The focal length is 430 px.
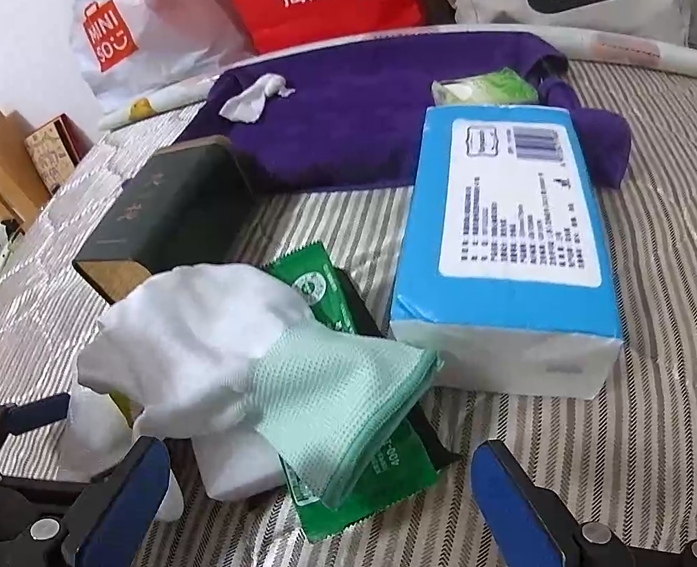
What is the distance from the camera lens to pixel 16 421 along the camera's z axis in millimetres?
188

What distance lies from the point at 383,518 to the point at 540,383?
8.9cm

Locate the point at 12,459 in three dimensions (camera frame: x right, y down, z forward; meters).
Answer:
(-0.257, 0.127, 0.227)

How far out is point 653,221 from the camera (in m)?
0.220

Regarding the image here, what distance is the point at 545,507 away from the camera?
0.074 meters

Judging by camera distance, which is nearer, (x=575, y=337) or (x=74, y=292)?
(x=575, y=337)

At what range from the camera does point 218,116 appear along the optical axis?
0.405 m

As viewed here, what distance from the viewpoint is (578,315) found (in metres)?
0.134

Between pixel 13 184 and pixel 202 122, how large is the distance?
78.0cm

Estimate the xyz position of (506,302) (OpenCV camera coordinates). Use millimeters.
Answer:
(56, 6, 144)

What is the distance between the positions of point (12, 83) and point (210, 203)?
896 mm

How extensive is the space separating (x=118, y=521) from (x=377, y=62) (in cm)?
44.3

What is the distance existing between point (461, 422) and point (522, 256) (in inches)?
3.13

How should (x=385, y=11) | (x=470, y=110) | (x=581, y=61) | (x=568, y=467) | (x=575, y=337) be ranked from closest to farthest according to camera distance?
(x=575, y=337) → (x=568, y=467) → (x=470, y=110) → (x=581, y=61) → (x=385, y=11)

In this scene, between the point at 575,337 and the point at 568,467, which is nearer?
the point at 575,337

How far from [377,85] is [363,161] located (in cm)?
15.8

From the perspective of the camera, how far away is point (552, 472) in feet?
0.510

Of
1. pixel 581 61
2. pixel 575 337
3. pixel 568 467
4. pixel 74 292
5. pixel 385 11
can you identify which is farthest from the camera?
pixel 385 11

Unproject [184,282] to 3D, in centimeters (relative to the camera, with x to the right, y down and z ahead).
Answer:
(-7.4, -0.1, 18.1)

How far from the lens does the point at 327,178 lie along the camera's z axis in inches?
11.74

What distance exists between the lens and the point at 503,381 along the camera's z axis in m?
0.170

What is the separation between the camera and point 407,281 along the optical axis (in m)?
0.162

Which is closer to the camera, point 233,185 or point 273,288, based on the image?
point 273,288
